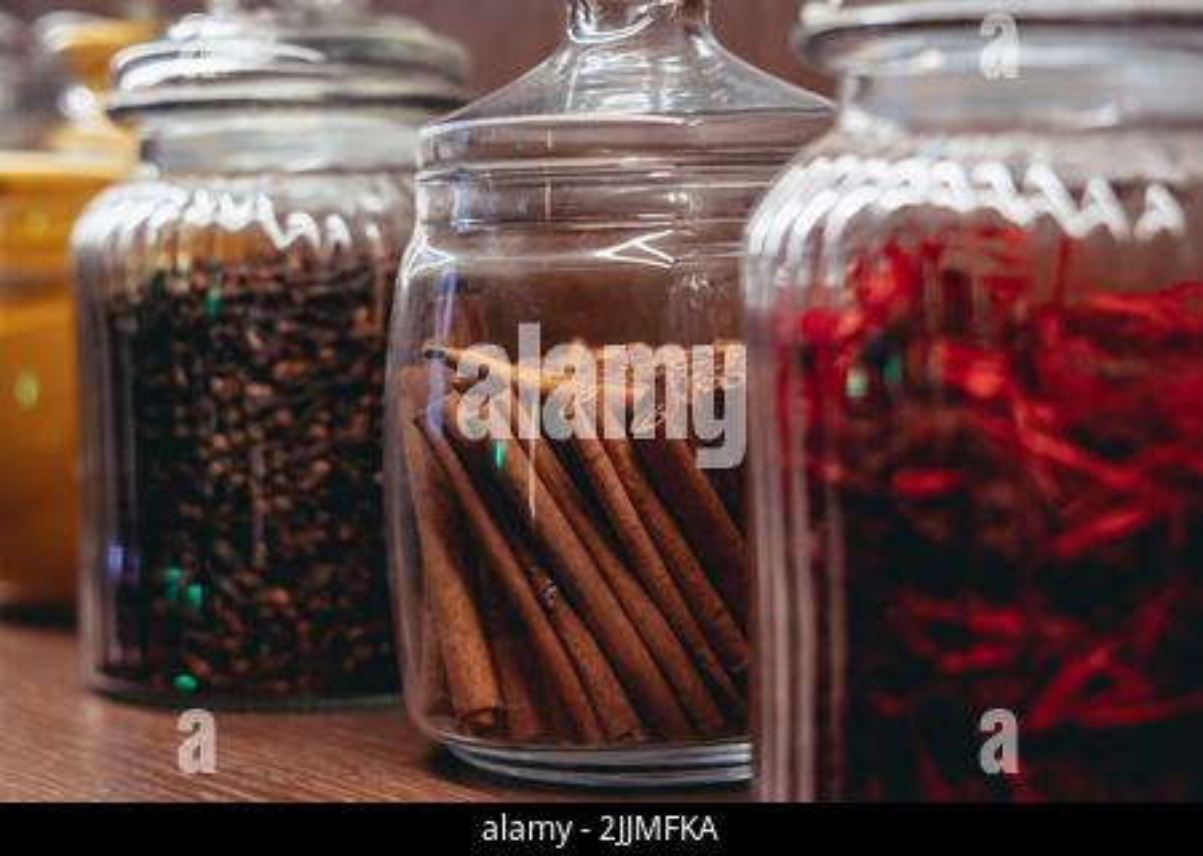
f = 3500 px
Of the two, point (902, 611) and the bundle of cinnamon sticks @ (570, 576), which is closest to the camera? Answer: Point (902, 611).
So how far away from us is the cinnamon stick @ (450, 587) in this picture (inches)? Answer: 29.4 inches.
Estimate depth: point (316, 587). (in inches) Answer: 32.6 inches.
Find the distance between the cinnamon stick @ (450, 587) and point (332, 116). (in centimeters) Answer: 15.6 centimeters.
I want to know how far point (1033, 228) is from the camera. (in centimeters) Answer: 63.1 centimeters.
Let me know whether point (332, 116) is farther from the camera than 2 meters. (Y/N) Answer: N.
